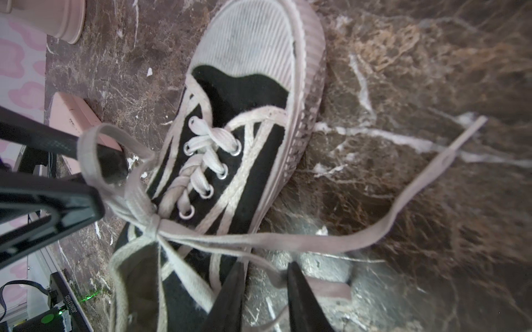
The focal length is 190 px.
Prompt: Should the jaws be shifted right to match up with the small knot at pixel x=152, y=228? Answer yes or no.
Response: no

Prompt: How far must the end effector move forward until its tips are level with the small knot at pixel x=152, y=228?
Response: approx. 0.9 centimeters

